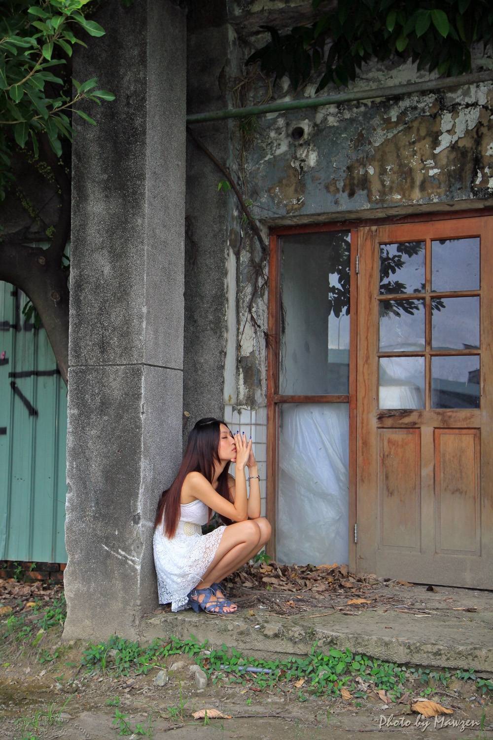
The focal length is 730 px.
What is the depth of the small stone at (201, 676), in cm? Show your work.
Endpoints: (199, 666), (198, 690)
Physical size ≈ 13.1 cm
Apparent size = sqrt((199 - 198)^2 + (690 - 666)^2) = 24 px
Depth = focal length * physical size / apparent size = 730 * 13.1 / 24 = 398.5 cm
